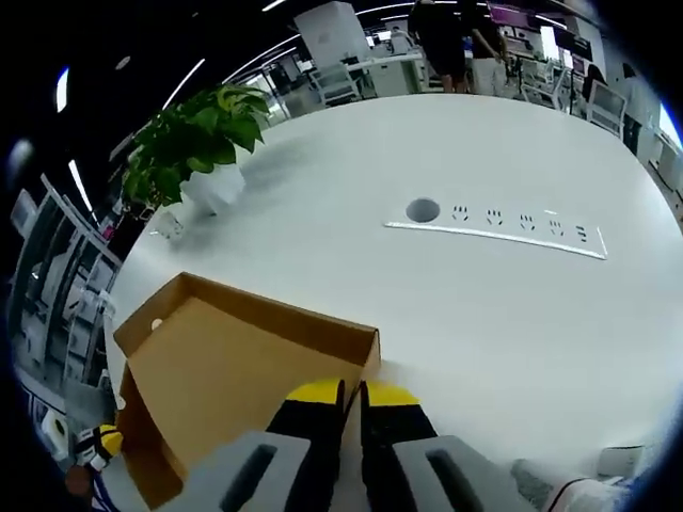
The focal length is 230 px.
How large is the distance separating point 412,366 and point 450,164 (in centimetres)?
28.9

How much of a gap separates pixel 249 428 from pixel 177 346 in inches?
6.23

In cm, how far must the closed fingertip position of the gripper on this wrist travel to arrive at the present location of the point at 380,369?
5.9

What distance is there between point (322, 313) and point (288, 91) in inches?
218.41

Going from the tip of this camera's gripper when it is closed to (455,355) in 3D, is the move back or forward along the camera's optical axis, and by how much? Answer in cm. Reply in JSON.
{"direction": "forward", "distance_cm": 3.7}

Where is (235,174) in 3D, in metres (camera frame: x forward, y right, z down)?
(0.448, -0.276, -0.239)

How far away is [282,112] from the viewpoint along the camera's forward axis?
3.882 meters

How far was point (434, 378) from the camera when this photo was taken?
0.161m

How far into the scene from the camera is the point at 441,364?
0.165m

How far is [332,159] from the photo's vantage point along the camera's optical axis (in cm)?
40.6

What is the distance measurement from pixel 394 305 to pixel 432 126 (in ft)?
1.316

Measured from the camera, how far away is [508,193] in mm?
230

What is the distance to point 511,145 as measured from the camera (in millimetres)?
279

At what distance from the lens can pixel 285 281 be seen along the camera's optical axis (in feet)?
0.880

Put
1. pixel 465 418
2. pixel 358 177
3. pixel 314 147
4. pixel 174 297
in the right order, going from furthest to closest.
pixel 314 147
pixel 358 177
pixel 174 297
pixel 465 418

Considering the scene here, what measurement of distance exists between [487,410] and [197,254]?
0.530 meters

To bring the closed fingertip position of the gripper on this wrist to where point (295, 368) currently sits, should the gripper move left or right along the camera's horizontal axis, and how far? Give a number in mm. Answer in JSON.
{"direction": "left", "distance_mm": 59}

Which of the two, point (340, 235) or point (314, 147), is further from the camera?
point (314, 147)

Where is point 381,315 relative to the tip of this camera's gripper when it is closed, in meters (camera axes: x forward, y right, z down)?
(0.079, 0.017, -0.018)

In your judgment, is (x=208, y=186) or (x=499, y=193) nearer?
(x=499, y=193)

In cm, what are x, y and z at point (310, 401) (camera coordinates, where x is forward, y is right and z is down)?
(8.2, -1.7, 5.2)

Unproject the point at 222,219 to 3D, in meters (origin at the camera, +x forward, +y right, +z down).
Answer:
(0.437, -0.289, -0.124)

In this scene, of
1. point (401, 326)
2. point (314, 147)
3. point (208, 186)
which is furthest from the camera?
point (314, 147)

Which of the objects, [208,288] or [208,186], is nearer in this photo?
[208,288]

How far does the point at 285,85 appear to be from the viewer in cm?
365.8

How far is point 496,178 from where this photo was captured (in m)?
0.249

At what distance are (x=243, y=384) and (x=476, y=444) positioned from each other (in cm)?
20.2
